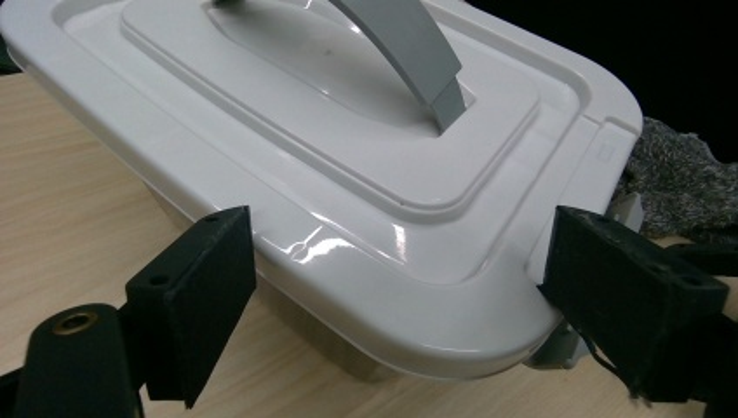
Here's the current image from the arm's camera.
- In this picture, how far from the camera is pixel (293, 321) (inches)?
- I'd estimate 8.7 in.
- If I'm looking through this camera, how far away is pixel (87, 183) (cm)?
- 26.2 cm from the camera.
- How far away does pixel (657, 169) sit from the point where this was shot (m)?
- Maybe 0.290 m.
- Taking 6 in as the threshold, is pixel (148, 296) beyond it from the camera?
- Nope
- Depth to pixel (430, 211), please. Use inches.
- About 5.0 in.
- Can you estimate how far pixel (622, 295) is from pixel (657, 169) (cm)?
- Just about 28.2 cm.
